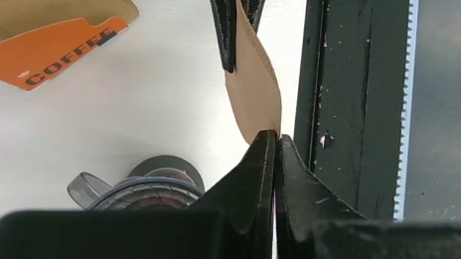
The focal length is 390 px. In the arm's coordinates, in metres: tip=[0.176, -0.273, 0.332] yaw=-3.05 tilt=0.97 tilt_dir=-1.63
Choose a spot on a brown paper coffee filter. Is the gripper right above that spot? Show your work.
Brown paper coffee filter: at (251, 84)
Going straight down, the gripper lands at: (220, 132)
Error right in the image ≈ -0.008 m (as if seen from straight overhead; perspective puts the point's pixel right of the landing spot)
Error up in the image ≈ 0.024 m
Image right, in the arm's axes = (cos(yaw), sin(yaw)) = (cos(-3.05), sin(-3.05)) = (-0.996, -0.091)
Image up, in the arm's axes = (-sin(yaw), cos(yaw)) = (0.091, -0.996)
Move = error right × image right + error up × image up = -0.008 × (-0.996, -0.091) + 0.024 × (0.091, -0.996) = (0.010, -0.023) m
Target = tip + move = (0.176, -0.273) + (0.010, -0.023) = (0.186, -0.296) m
Length of the move = √(0.010² + (-0.023)²) = 0.025 m
Lined up (within 0.02 m)? 0.025 ≥ 0.02, so no
